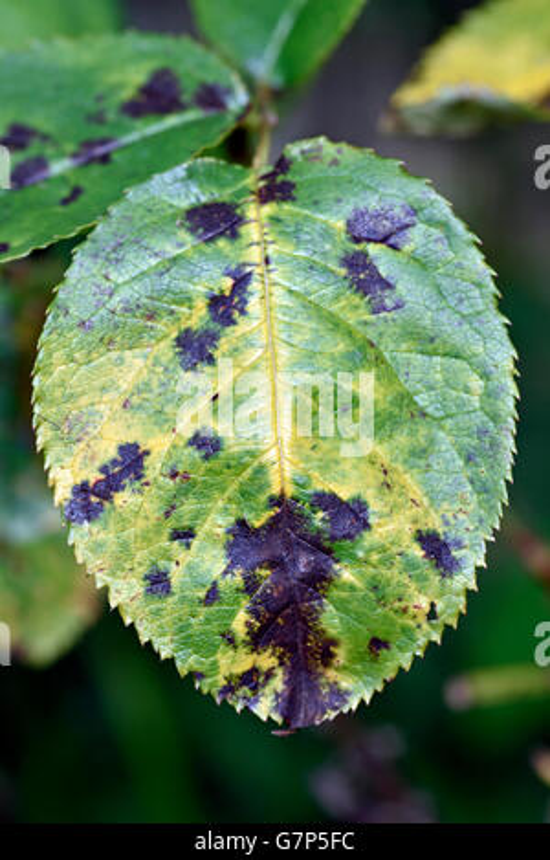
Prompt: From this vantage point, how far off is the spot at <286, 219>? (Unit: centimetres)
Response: 13.8

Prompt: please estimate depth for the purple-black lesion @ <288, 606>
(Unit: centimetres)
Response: 13.1

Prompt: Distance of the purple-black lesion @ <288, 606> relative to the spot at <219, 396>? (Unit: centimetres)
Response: 2.3

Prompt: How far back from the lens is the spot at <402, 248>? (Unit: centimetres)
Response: 13.7

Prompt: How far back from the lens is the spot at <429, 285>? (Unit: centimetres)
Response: 13.5

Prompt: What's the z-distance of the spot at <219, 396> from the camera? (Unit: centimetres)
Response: 13.1

